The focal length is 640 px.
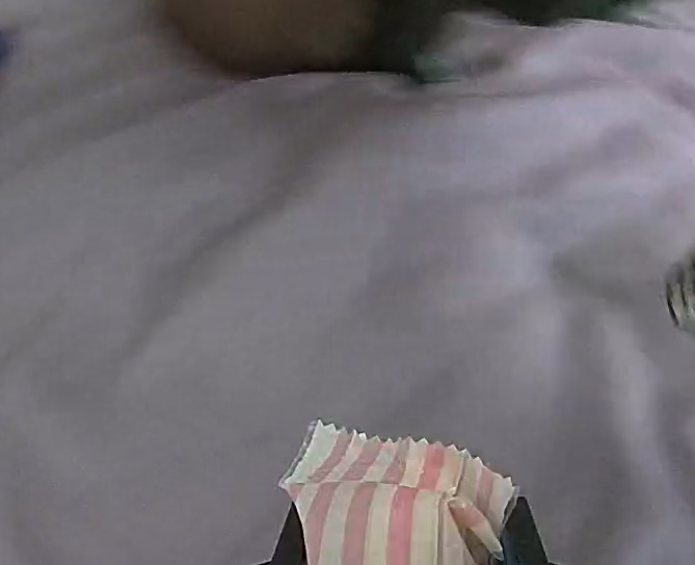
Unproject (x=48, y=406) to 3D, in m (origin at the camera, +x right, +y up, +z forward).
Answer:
(-0.091, -0.035, 0.176)

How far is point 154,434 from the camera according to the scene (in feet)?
0.573

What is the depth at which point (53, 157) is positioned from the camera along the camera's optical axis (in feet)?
0.693

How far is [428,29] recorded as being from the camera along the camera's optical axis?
0.776 ft

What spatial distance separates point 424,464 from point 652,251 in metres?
0.139

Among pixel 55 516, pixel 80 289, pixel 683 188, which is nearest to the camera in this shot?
pixel 55 516

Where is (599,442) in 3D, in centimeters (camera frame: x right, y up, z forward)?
(7.4, -4.6, 17.2)

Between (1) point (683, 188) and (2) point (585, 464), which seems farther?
(1) point (683, 188)

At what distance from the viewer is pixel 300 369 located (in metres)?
0.184

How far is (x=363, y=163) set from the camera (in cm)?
21.0

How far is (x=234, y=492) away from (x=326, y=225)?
86 mm

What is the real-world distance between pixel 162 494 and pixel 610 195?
0.176 m

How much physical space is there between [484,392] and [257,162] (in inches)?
4.17

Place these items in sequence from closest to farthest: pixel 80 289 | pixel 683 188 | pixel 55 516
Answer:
pixel 55 516, pixel 80 289, pixel 683 188

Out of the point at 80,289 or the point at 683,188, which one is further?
the point at 683,188

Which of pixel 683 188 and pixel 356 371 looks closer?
pixel 356 371

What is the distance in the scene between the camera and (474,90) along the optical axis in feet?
0.741

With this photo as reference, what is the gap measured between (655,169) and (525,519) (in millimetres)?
167

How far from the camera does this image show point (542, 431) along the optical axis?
0.175 metres

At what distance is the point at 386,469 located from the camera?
0.348ft

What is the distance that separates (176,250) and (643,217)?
159mm

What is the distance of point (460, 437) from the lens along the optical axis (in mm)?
175

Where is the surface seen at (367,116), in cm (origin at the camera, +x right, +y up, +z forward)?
(0.6, 5.8, 21.9)
